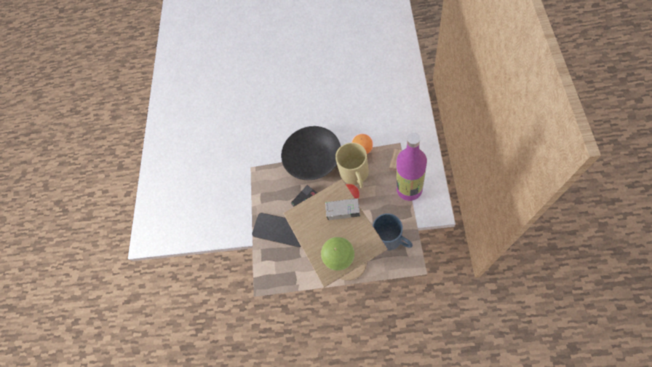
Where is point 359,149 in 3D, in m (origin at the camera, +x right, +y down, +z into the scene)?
(0.099, -0.099, 1.190)

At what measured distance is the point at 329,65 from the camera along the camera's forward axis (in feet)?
4.69

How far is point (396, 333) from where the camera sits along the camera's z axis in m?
1.85

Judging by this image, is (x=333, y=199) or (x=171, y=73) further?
(x=171, y=73)

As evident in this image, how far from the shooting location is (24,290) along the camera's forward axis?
222.7cm

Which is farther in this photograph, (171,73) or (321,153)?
(171,73)

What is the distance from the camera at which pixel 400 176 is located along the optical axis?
1.06 meters

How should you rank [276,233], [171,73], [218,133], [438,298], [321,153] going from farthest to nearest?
1. [438,298]
2. [171,73]
3. [218,133]
4. [321,153]
5. [276,233]

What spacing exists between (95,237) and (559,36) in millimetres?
2877

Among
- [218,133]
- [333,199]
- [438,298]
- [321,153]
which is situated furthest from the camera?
[438,298]

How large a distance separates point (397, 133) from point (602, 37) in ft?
5.91

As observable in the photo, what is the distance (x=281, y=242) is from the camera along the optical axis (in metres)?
1.19

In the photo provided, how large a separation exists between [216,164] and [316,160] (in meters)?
0.33

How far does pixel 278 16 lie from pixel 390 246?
1.00 meters

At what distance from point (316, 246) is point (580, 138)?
568 millimetres

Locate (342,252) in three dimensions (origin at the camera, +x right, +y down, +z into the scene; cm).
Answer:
(3.2, 13.2, 78.4)

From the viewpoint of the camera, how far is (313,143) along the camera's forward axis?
1305mm

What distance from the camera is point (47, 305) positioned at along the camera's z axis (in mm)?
2171

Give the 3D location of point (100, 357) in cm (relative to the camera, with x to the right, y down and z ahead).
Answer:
(-111.8, 86.2, 201.6)

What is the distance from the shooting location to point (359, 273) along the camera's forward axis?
1117 millimetres

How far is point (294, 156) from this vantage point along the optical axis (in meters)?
1.29

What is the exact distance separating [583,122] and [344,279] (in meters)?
0.67

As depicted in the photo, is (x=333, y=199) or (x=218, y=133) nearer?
(x=333, y=199)
